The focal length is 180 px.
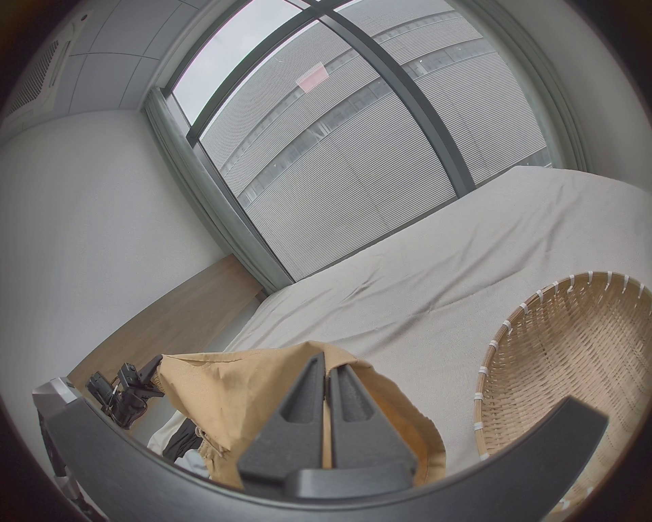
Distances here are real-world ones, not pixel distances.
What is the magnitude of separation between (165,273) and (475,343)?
1475 millimetres

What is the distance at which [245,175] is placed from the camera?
122.0 cm

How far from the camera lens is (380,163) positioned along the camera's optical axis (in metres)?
0.95

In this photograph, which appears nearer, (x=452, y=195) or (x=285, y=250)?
(x=452, y=195)

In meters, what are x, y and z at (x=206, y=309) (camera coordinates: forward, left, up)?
(0.983, 0.765, -0.304)

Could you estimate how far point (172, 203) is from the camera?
3.697 ft

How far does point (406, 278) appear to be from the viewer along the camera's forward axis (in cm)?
51.1

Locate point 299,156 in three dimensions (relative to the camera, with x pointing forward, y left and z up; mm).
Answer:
(1057, 174, 697)

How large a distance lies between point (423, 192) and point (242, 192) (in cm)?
131.7

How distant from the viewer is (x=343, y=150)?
38.22 inches

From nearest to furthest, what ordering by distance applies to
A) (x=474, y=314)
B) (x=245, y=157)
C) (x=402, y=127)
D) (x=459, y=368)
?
(x=459, y=368) < (x=474, y=314) < (x=402, y=127) < (x=245, y=157)

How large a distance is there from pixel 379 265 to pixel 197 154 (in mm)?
1709

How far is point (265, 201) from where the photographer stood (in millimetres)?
1257

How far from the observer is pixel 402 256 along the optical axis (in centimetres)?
65.6

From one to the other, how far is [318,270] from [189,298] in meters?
0.91

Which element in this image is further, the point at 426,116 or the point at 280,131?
the point at 280,131

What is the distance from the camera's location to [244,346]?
789mm

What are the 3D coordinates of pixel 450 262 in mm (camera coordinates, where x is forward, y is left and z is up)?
(432, -352, -2)

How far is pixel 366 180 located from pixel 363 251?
17.41 inches

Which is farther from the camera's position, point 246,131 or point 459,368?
point 246,131

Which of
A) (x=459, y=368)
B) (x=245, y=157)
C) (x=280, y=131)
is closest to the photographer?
(x=459, y=368)

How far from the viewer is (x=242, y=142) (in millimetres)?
1114

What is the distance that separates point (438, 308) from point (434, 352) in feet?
0.37
